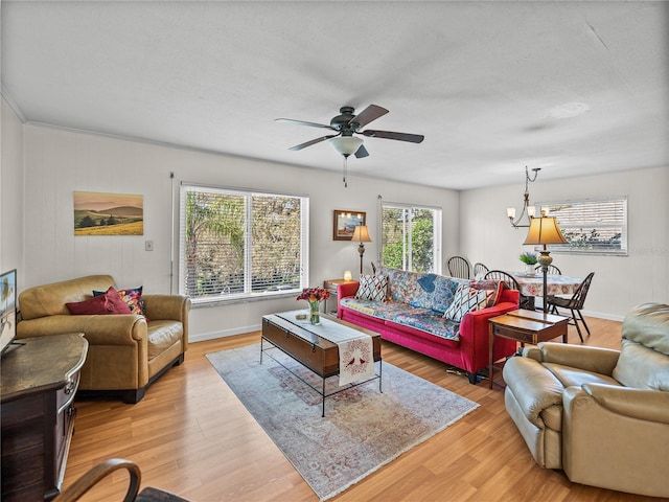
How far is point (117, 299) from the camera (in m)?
2.883
